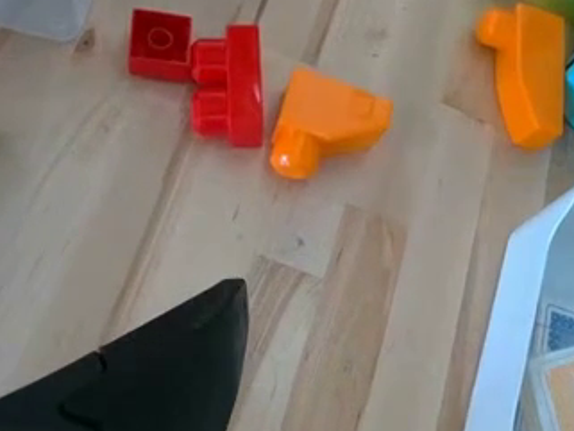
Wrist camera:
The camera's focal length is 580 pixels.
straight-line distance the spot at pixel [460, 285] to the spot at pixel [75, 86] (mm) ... 251
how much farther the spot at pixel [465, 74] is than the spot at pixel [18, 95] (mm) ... 65
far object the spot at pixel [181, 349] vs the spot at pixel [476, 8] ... spot at pixel [476, 8]
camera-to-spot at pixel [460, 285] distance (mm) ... 350
